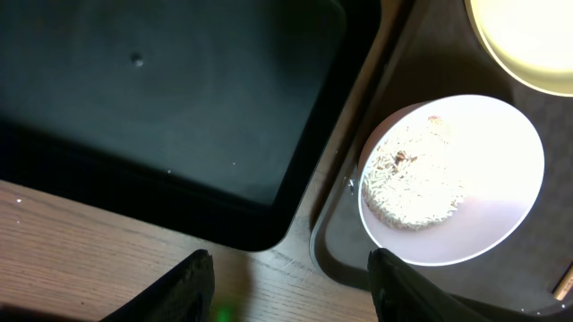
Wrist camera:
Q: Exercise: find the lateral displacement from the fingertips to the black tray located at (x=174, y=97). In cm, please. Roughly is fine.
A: 8cm left
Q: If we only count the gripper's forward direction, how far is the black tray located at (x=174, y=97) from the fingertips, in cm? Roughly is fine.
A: 13cm
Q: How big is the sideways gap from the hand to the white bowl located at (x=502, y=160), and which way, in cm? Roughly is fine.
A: 15cm right
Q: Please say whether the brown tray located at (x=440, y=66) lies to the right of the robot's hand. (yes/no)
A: Yes
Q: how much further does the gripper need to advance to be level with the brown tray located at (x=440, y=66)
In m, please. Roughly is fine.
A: 0.14m
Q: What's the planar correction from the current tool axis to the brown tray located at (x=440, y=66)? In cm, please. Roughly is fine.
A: 11cm right, then 4cm up
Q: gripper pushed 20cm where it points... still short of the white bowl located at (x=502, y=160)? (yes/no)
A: No
